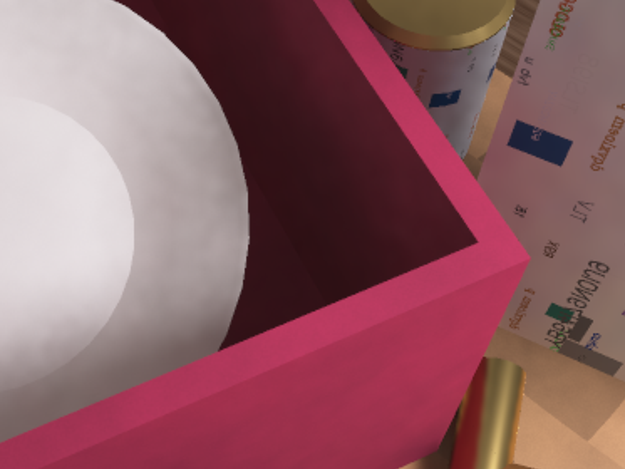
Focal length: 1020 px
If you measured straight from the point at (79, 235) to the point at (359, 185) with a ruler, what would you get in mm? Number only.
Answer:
116
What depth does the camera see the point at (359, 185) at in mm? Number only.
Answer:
395
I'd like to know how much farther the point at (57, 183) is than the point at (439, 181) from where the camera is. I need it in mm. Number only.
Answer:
87
